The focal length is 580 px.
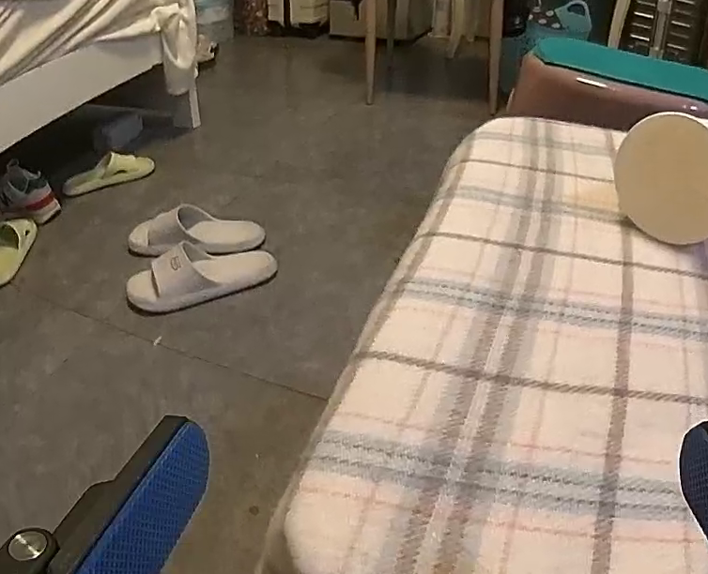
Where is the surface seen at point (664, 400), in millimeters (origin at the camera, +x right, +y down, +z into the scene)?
(116, 45, 195)

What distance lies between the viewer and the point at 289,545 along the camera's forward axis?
164 millimetres

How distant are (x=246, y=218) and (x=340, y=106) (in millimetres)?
735

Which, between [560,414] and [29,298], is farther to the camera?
[29,298]

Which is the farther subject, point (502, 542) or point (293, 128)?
point (293, 128)

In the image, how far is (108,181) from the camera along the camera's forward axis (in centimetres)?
142.1

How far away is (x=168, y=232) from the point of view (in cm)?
114.1

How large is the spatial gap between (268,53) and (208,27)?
0.387 m

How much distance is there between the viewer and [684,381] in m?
0.201

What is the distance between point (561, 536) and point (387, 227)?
110.8 cm

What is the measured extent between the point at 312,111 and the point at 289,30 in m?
1.063

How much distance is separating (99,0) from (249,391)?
39.68 inches

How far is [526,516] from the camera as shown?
16.4 centimetres

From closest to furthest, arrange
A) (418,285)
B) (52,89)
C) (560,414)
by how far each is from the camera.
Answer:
(560,414)
(418,285)
(52,89)

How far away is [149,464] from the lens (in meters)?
0.093

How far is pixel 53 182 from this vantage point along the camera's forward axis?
1422mm

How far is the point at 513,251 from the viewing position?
277mm

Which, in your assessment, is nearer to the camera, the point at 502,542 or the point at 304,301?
the point at 502,542

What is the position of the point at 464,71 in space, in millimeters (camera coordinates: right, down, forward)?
(422, -855, 2153)

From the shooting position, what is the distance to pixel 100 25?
3.978 ft

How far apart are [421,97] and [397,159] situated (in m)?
0.518

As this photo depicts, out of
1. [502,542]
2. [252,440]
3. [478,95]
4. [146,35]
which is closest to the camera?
[502,542]

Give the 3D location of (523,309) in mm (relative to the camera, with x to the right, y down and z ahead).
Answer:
(73, 10, 242)
